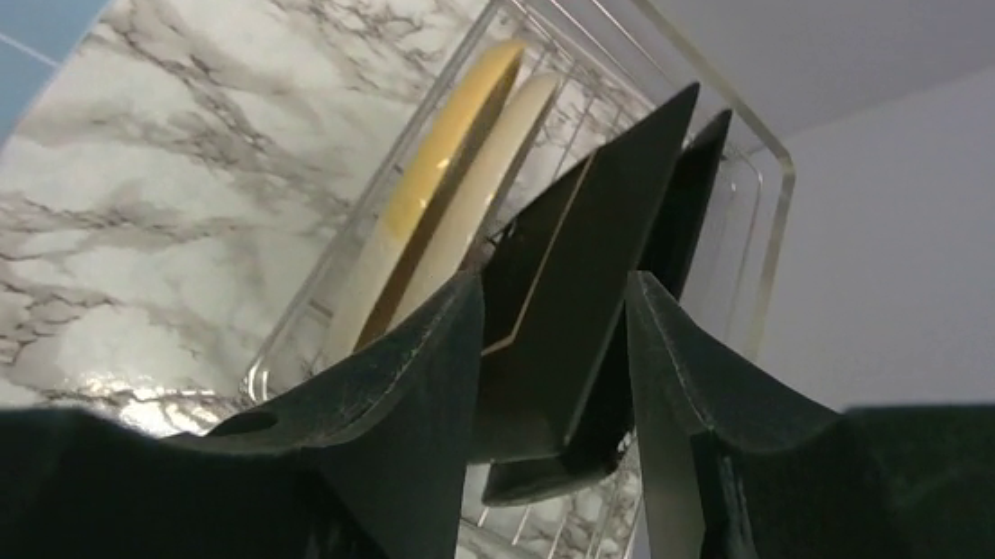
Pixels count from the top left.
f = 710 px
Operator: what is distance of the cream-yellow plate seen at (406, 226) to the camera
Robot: About 11.4 in.
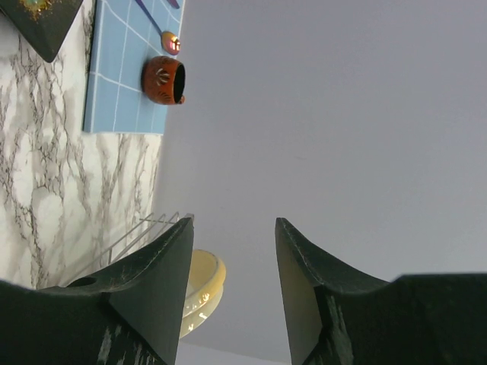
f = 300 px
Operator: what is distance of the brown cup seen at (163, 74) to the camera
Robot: About 19.4 in.
